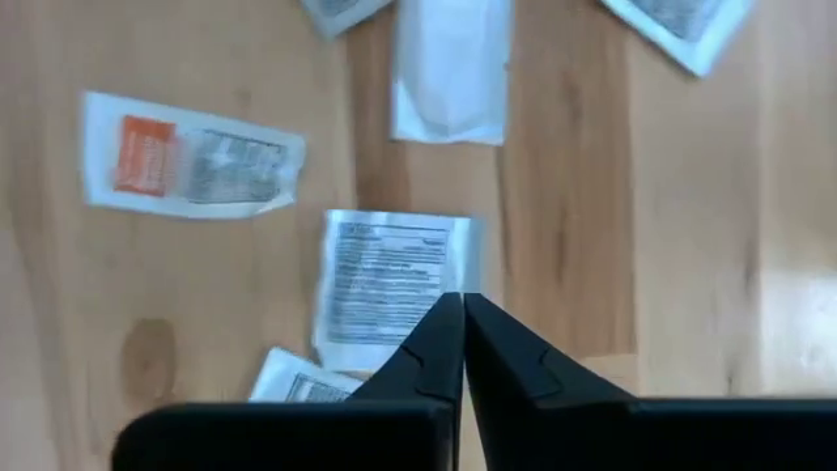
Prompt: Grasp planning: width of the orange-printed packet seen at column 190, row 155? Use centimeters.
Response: 3.1

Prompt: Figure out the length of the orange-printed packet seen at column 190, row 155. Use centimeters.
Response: 6.2

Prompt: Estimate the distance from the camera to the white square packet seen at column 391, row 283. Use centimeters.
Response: 13.1

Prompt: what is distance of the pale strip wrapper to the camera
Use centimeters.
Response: 12.8

